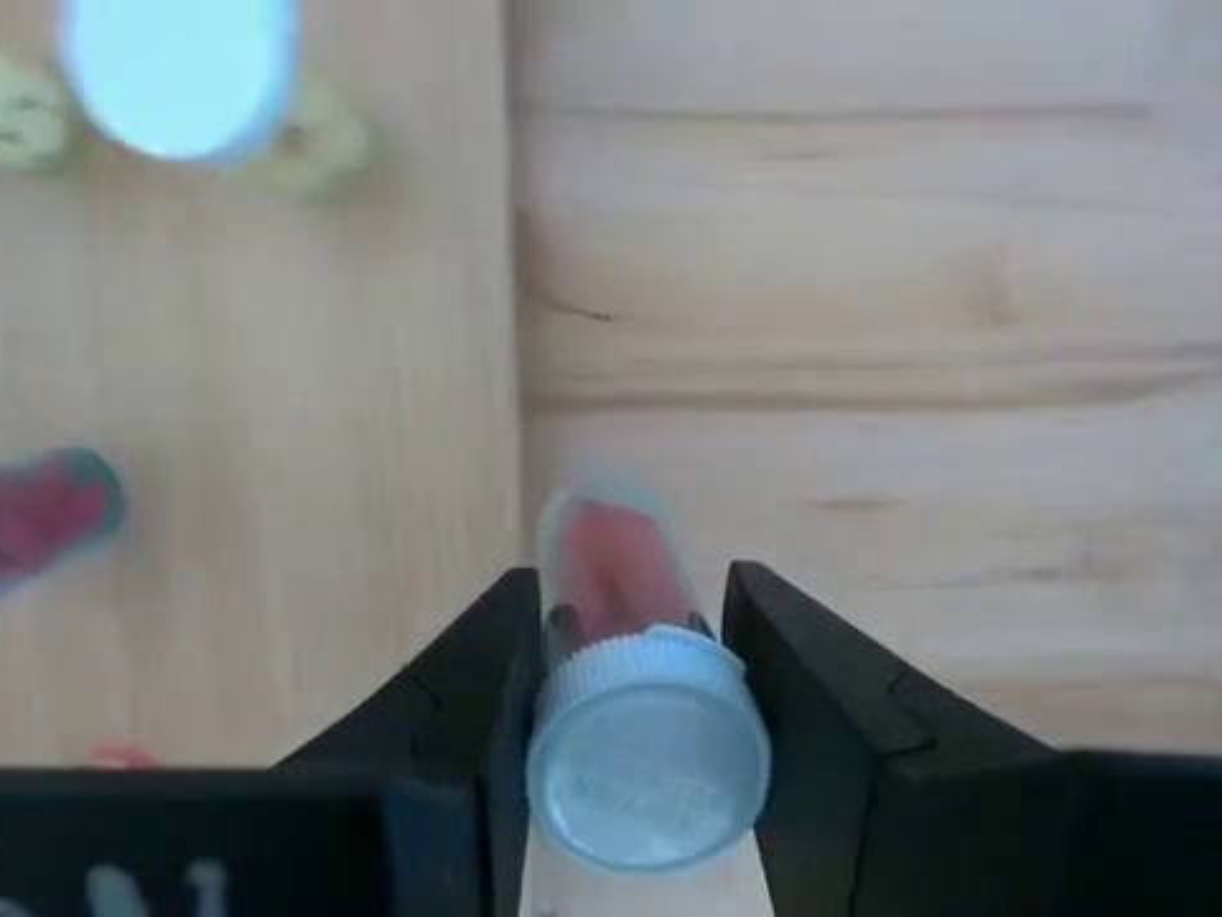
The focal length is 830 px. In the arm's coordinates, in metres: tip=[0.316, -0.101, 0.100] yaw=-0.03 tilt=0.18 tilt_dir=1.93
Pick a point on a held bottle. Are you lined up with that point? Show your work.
Held bottle: pixel (632, 686)
Spot straight below the gripper: (619, 602)
Offset right in the image ≈ 0.001 m
Offset up in the image ≈ 0.004 m
Image right, in the arm's axes = (cos(yaw), sin(yaw)) = (cos(-0.03), sin(-0.03)) = (1.000, -0.030)
Image up, in the arm's axes = (-sin(yaw), cos(yaw)) = (0.030, 1.000)
Move = offset right × image right + offset up × image up = 0.001 × (1.000, -0.030) + 0.004 × (0.030, 1.000) = (0.001, 0.004) m
New position = tip + move = (0.316, -0.101) + (0.001, 0.004) = (0.317, -0.097) m
Length of the move = √(0.001² + 0.004²) = 0.004 m
Lined up (within 0.02 m)? 0.004 < 0.02, so yes
